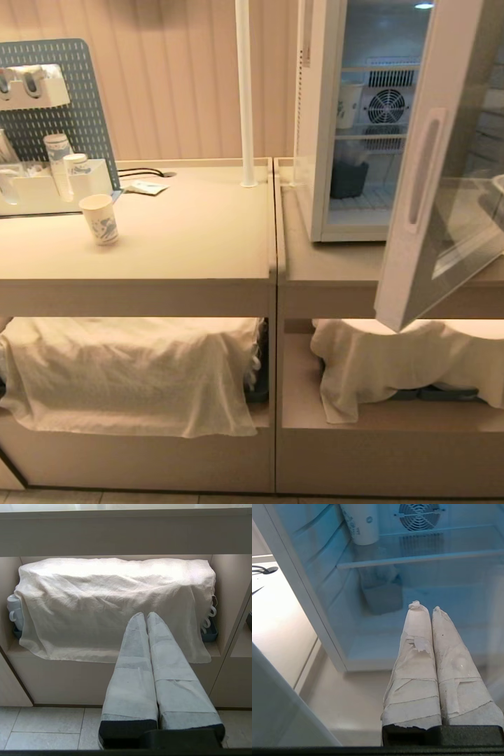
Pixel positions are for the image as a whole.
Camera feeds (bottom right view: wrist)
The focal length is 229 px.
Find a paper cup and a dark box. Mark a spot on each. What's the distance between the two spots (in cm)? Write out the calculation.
Paper cup: at (360, 523), depth ≈ 41.4 cm
Dark box: at (382, 596), depth ≈ 49.1 cm
Gap across the image ≈ 12.6 cm
Depth gap = 49.1 - 41.4 = 7.7 cm
Distance = sqrt(gap across the image^2 + depth gap^2) = sqrt(12.6^2 + 7.7^2) = 14.8 cm
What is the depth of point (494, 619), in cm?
46.8
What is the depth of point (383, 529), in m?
0.477
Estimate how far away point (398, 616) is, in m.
0.512
